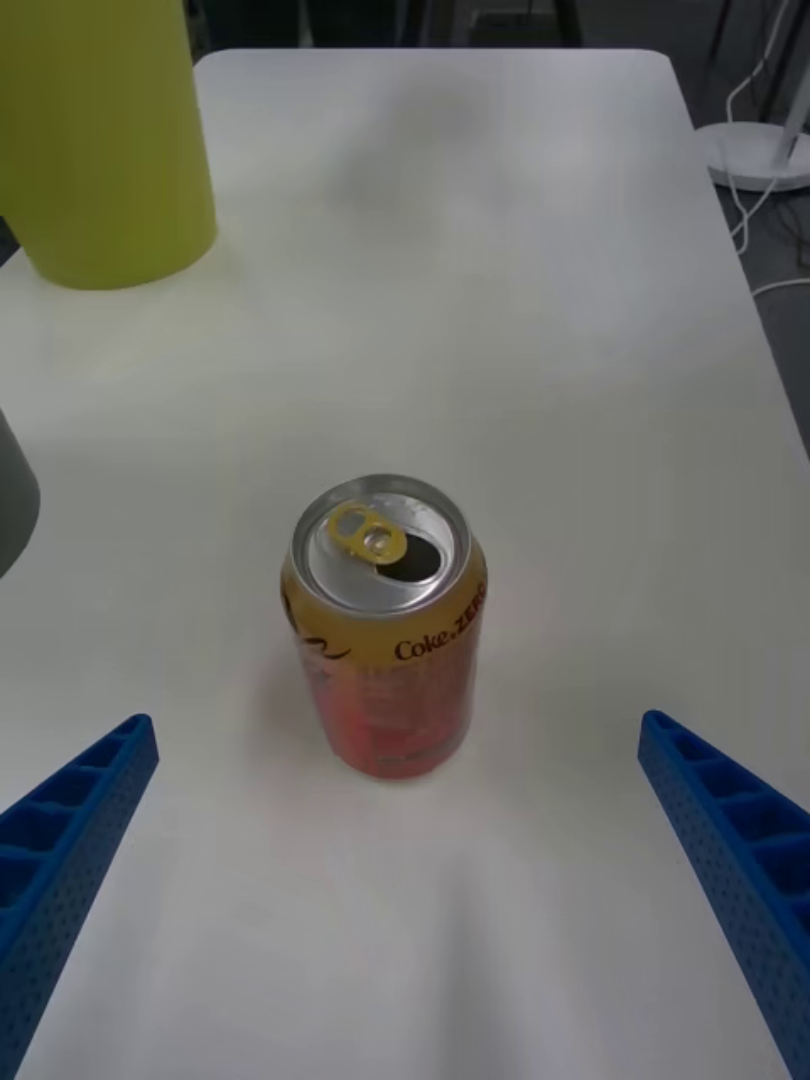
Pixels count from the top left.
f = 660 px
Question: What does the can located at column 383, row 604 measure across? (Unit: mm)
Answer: That'd be about 60 mm.

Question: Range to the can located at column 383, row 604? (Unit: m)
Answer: About 0.189 m from the camera.

